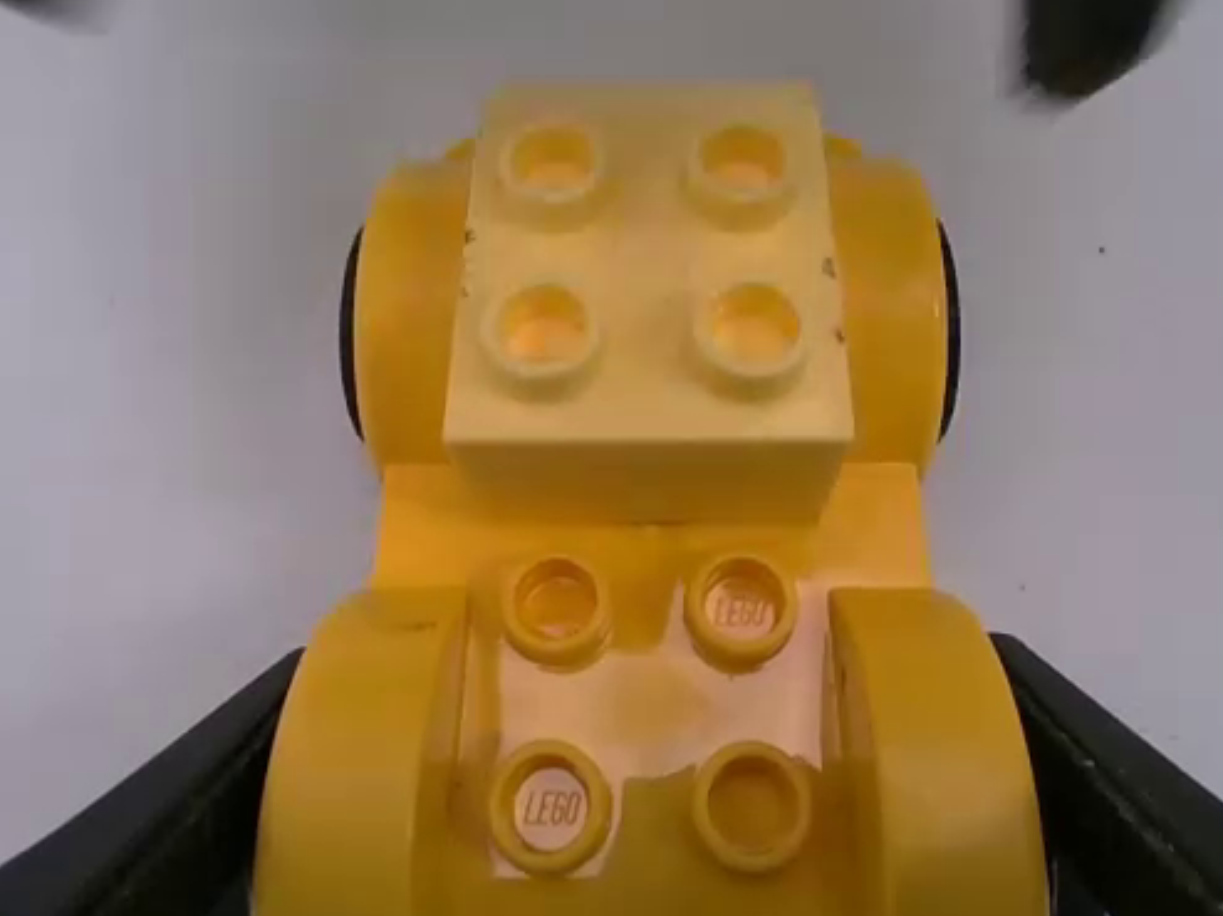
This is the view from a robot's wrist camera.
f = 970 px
(1) What's the pale brick's width (centimetres)? Leave out the unit.
Solution: 3.1
(2) what depth is the pale brick at
Report lengths in centimetres. Leave out the unit.
Solution: 7.6
